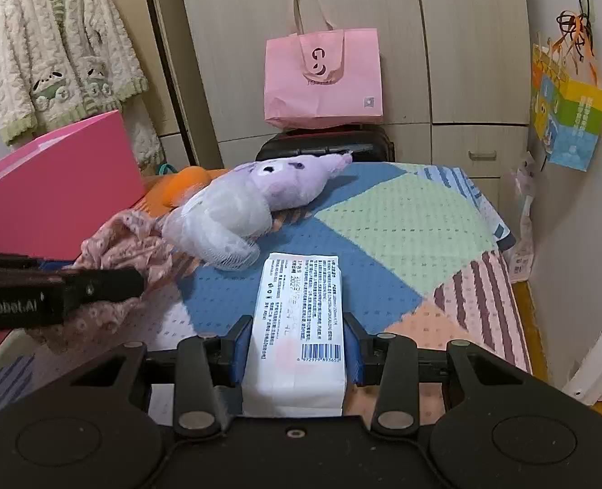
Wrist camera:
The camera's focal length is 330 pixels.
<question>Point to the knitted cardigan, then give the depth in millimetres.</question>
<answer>(60, 50), 715 millimetres</answer>
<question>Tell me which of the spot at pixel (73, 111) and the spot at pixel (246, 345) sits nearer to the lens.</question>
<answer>spot at pixel (246, 345)</answer>
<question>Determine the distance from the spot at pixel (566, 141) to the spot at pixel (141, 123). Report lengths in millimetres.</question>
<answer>1325</answer>
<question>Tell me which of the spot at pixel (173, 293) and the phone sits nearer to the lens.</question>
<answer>No phone in this image</answer>
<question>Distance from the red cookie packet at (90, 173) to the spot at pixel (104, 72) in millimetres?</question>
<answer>Not in the image</answer>
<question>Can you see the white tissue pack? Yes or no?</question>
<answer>Yes</answer>
